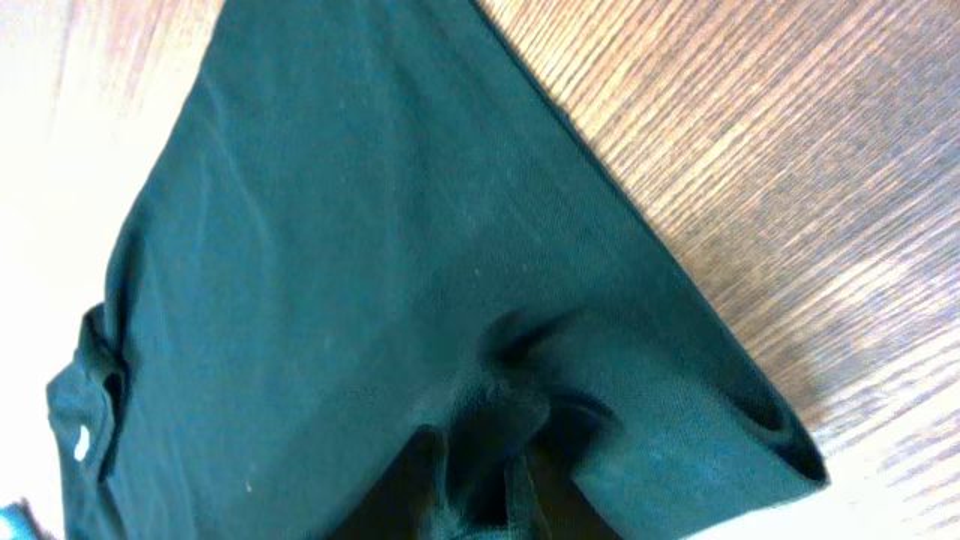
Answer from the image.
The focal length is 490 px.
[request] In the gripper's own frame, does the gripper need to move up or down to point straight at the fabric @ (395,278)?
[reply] down
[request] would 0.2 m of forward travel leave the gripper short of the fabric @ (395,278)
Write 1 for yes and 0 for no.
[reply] 0
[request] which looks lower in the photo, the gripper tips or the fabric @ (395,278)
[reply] the gripper tips
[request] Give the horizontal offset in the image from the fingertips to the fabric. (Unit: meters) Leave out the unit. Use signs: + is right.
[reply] -0.037
